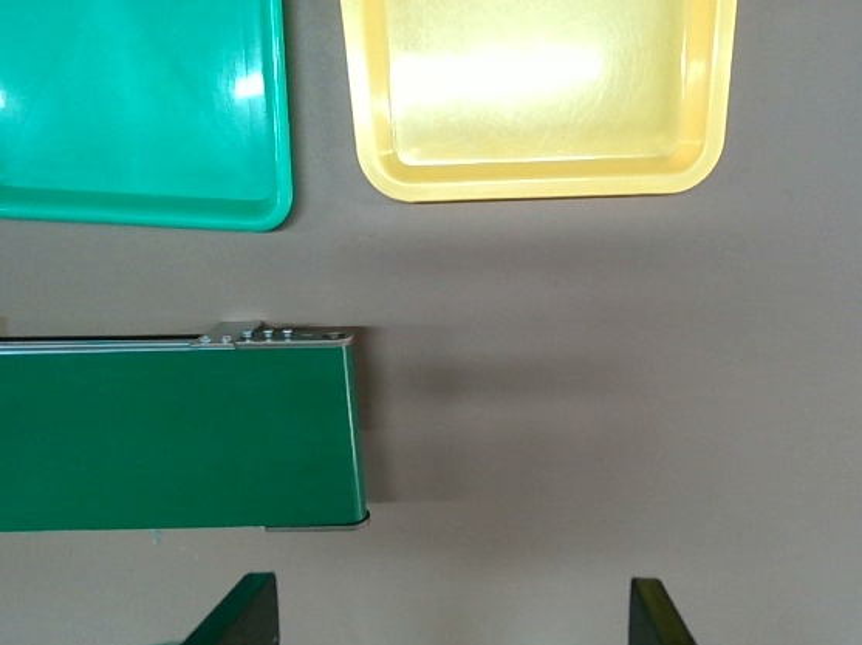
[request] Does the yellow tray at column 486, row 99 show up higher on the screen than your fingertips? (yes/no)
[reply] Yes
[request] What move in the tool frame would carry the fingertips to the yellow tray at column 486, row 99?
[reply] 0.4 cm right, 22.8 cm up, 30.4 cm forward
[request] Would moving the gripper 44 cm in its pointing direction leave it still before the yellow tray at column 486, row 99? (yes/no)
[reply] No
